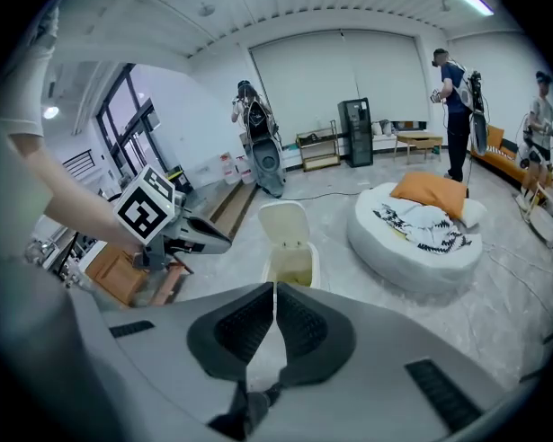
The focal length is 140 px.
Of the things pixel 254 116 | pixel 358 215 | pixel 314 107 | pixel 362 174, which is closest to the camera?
pixel 358 215

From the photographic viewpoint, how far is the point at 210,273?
1.14 meters

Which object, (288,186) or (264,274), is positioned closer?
(264,274)

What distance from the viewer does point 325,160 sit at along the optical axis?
229.8cm

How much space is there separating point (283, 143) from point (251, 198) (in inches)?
54.58

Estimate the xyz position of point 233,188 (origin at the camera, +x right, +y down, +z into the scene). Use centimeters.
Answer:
(-76.0, -57.7, 230.3)

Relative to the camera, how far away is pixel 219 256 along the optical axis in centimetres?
129.5

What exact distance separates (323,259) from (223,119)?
2990 mm

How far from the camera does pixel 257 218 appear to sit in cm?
163.8

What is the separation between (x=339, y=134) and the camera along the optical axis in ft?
7.11

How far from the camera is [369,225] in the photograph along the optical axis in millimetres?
739

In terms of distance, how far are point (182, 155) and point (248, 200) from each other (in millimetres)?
2387

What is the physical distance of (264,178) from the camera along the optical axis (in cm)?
207.4

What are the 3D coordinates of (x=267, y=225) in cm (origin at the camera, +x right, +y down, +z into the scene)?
(-3.6, 2.0, 53.8)

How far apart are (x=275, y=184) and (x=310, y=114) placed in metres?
1.56

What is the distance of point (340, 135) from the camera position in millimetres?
2162

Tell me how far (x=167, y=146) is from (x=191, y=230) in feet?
14.80

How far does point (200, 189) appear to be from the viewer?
9.356 feet

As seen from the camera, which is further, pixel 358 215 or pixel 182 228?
pixel 358 215

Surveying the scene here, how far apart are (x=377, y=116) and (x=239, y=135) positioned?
2802mm

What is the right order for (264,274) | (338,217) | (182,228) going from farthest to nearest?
(338,217)
(264,274)
(182,228)

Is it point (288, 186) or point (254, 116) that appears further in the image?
point (288, 186)

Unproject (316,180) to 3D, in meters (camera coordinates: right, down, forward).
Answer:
(0.618, -0.640, 2.034)
